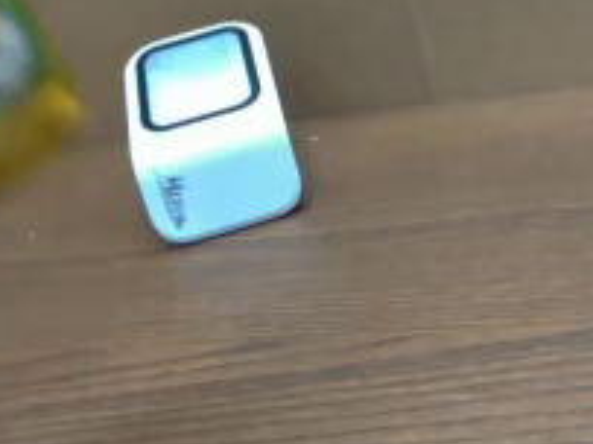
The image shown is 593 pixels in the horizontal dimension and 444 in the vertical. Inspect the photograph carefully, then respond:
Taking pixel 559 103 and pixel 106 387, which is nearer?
pixel 106 387

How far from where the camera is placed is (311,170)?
0.606 metres

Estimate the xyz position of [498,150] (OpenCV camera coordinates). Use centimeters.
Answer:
(12.2, -4.3, 56.1)

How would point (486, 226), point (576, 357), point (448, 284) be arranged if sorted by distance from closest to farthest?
1. point (576, 357)
2. point (448, 284)
3. point (486, 226)

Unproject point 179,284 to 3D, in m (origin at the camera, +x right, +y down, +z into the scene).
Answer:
(-0.062, 0.033, 0.528)

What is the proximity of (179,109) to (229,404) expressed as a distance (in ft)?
0.665

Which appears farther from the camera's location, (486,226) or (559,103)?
(559,103)

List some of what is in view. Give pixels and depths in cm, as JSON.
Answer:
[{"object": "white scanner", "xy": [211, 138], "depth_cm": 53.7}]

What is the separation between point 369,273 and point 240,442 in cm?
12.1

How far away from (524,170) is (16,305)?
29.8 cm

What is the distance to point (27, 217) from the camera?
661mm

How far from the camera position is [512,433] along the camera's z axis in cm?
35.9

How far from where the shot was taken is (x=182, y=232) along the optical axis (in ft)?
1.825

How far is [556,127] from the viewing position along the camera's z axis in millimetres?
567

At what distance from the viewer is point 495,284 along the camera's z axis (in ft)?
1.460

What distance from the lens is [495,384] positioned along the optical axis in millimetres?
385

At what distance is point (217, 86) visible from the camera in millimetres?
568
